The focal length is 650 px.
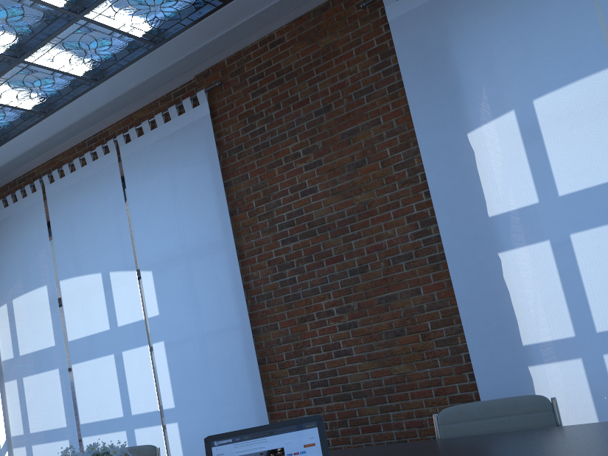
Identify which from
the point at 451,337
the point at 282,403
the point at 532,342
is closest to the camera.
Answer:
the point at 532,342

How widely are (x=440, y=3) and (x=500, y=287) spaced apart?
203 centimetres

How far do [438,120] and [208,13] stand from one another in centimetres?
198

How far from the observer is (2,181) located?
7689mm

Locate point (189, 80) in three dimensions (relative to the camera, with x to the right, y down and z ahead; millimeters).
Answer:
(-1071, -1379, 6159)

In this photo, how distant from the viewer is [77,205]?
6.86 metres

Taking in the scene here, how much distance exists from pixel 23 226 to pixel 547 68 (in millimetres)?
5787

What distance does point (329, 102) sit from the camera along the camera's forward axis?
17.2 ft

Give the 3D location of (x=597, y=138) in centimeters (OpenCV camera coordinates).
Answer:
(179, -54, 405)

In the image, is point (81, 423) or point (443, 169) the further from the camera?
point (81, 423)

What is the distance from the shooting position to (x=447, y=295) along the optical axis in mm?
4608

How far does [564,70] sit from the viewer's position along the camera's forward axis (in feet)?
13.7

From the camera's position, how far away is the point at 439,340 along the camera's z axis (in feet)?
15.2

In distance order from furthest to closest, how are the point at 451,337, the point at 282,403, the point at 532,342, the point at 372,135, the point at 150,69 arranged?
the point at 150,69 > the point at 282,403 > the point at 372,135 > the point at 451,337 > the point at 532,342

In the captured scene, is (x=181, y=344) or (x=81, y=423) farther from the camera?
(x=81, y=423)

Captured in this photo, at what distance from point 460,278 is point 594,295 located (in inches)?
33.6

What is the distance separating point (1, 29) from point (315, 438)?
162 inches

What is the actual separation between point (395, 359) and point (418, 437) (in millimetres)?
572

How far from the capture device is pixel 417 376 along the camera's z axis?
185 inches

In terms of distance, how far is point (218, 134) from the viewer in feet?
19.3

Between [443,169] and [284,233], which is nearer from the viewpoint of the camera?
[443,169]

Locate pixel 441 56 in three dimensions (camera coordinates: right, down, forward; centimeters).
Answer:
(96, -120, 465)

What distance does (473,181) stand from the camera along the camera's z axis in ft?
14.7
